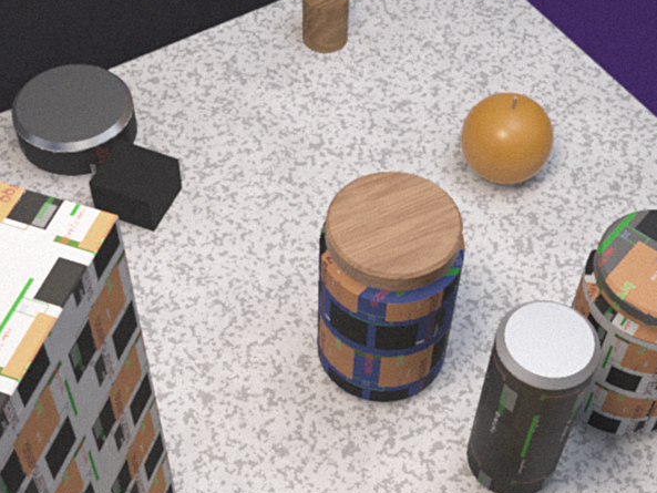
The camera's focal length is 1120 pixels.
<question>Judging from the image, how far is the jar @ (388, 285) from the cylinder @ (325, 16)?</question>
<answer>0.324 m</answer>
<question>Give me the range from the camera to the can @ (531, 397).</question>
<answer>0.560 m</answer>
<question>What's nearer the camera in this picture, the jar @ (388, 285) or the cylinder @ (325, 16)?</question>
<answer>the jar</answer>
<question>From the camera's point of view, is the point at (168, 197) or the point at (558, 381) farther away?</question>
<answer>the point at (168, 197)</answer>
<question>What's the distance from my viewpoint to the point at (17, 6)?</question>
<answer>1.124 m</answer>
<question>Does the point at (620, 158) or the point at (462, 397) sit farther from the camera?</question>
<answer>the point at (620, 158)</answer>
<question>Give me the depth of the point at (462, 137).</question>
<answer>0.782 m</answer>
